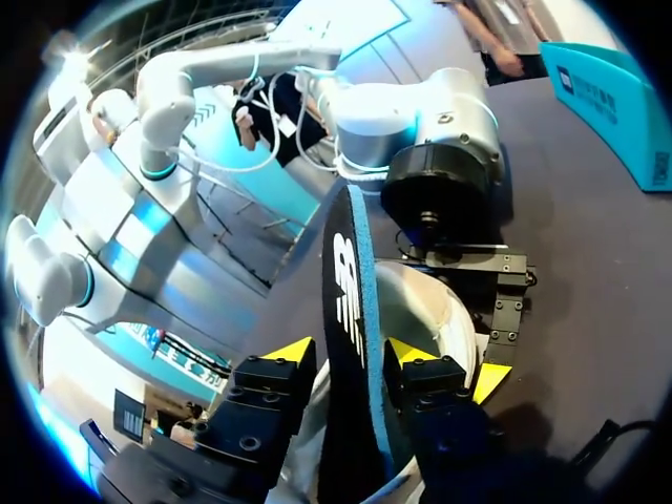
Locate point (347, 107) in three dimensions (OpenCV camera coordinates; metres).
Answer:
(-0.004, -0.186, 0.227)

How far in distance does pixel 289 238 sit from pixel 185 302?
6.603 feet

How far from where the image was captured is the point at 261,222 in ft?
7.332

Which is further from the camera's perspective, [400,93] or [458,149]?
[400,93]

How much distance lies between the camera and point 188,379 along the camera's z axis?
150.0 centimetres

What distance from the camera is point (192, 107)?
255 mm

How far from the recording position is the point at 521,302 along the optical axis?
0.363 feet

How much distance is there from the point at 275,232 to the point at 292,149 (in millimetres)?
1380

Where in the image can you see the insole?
(352,348)

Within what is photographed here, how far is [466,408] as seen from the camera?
57 mm

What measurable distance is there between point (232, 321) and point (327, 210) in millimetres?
468

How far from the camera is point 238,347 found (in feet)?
2.132

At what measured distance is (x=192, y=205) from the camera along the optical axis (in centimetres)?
50.7

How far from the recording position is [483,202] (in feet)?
0.348

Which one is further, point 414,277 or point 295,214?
point 295,214

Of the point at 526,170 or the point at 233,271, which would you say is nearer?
the point at 526,170

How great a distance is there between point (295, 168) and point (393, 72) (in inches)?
49.78

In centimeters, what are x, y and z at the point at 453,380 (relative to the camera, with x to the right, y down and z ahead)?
(4.1, 4.9, 7.1)
